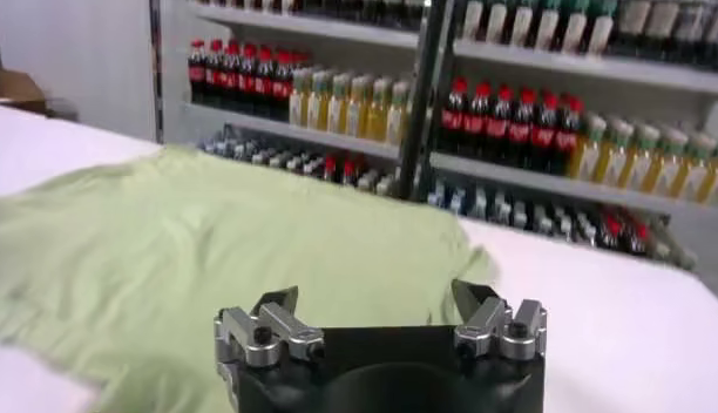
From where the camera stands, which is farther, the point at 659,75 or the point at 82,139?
the point at 659,75

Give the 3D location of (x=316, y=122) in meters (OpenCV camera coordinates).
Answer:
(-0.128, -0.252, 1.176)

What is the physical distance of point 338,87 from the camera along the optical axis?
112.5 centimetres

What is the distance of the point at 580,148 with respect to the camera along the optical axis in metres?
0.99

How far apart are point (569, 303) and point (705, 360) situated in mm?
114

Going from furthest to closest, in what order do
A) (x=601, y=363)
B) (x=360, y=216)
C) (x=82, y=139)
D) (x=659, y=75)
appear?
(x=659, y=75) → (x=82, y=139) → (x=360, y=216) → (x=601, y=363)

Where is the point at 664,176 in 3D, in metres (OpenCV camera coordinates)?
(0.759, -0.074, 0.940)

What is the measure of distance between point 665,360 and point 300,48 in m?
1.21

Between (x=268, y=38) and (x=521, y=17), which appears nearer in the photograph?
(x=521, y=17)

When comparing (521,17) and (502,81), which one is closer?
(521,17)

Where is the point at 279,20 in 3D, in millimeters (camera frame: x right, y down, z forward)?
(-225, -528, 1109)

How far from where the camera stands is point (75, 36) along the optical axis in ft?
6.86

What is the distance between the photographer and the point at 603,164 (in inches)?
39.33

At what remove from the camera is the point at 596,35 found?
0.91 metres

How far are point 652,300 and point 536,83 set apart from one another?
2.763 feet

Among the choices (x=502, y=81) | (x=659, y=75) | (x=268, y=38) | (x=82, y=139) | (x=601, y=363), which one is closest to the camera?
(x=601, y=363)

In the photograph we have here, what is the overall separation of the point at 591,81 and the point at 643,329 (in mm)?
917

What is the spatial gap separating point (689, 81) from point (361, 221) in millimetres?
891

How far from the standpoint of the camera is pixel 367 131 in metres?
1.13

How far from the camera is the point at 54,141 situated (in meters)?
0.63

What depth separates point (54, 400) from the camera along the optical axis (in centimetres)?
25.4

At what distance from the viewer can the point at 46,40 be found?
213.8cm

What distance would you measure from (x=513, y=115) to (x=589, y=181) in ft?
0.87
